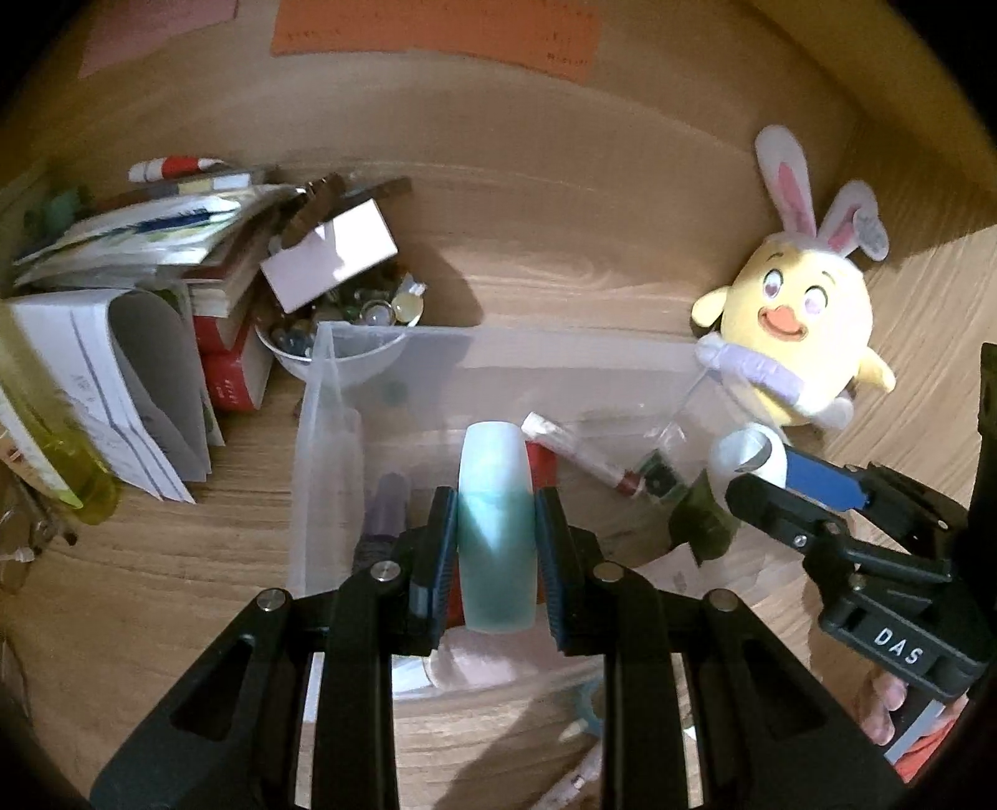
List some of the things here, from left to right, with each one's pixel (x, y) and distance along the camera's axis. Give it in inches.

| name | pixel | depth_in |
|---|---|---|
| red book | [212, 334] | 6.1 |
| red book | [216, 286] | 5.6 |
| red book | [236, 378] | 7.1 |
| white bowl | [354, 370] | 7.4 |
| clear plastic bin | [377, 402] | 8.2 |
| white red tube | [555, 437] | 9.0 |

